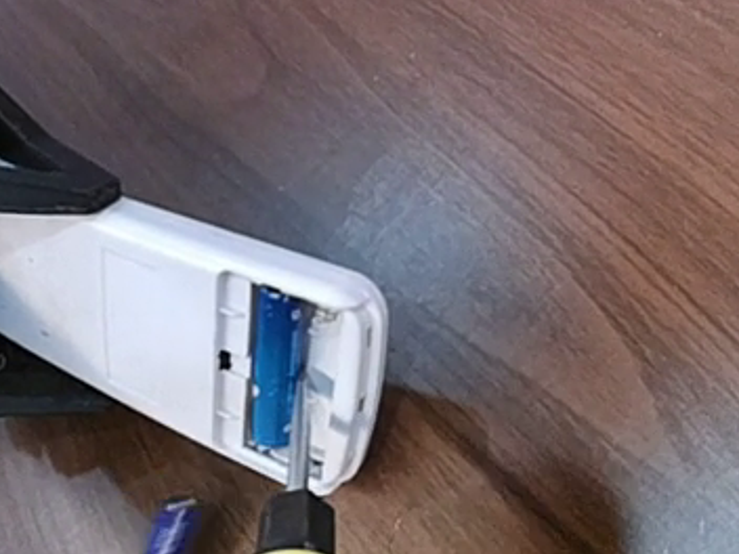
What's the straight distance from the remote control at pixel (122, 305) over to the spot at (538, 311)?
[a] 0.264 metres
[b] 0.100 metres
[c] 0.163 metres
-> b
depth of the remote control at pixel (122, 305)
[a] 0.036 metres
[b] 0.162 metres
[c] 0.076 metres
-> b
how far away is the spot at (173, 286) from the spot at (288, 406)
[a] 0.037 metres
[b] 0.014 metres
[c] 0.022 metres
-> a
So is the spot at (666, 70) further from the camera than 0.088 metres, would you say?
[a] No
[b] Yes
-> b
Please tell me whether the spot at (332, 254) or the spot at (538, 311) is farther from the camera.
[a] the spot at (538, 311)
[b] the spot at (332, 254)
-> b
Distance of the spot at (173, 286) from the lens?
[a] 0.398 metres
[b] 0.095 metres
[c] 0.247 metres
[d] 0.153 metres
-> d
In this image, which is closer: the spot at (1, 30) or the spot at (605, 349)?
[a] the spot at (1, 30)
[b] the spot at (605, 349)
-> b
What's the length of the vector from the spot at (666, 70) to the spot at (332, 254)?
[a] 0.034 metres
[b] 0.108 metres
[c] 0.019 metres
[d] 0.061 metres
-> b
